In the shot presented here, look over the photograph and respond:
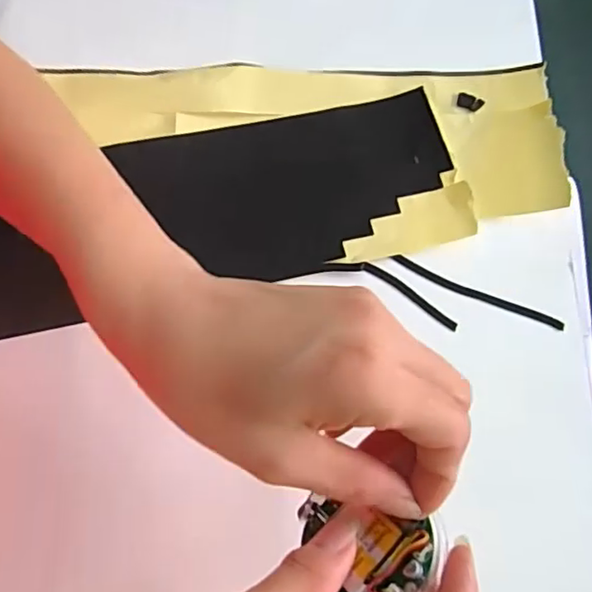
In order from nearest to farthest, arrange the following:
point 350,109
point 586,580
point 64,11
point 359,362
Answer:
point 359,362, point 586,580, point 350,109, point 64,11

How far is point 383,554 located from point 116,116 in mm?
294

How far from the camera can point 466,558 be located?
8.88 inches

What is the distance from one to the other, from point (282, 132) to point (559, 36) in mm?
323

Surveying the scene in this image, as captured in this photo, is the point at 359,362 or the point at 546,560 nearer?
the point at 359,362

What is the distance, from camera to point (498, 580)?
0.33 metres

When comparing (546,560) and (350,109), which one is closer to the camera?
(546,560)

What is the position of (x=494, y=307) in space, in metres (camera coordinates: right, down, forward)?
(0.117, 0.007, 0.353)

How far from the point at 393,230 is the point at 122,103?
0.19m

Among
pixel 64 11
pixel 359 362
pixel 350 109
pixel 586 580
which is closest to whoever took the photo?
pixel 359 362

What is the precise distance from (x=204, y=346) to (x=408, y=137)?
0.24 m

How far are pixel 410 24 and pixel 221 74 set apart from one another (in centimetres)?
16.1

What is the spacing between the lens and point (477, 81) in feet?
1.33

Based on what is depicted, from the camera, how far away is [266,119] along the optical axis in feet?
1.26

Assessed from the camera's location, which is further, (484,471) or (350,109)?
(350,109)

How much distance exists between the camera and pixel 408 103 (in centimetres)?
39.0

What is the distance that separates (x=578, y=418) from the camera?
34.2 centimetres

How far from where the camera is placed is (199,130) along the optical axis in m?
0.38

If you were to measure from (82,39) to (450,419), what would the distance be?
0.40 metres

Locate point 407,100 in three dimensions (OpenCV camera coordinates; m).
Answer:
(0.073, -0.128, 0.391)

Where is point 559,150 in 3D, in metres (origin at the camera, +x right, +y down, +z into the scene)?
(0.163, -0.090, 0.373)

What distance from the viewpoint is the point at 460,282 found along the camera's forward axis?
354 millimetres

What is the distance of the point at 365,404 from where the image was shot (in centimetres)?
18.6
